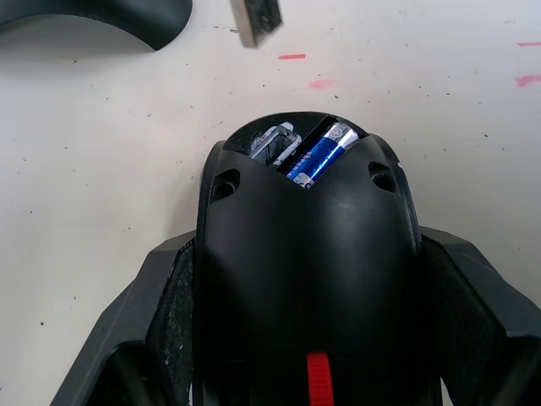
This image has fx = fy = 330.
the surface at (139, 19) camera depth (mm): 141
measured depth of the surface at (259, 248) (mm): 78
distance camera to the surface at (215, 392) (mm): 70
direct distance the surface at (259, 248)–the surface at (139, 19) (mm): 122
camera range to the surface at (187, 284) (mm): 75
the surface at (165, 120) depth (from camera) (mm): 125
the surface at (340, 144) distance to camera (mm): 96
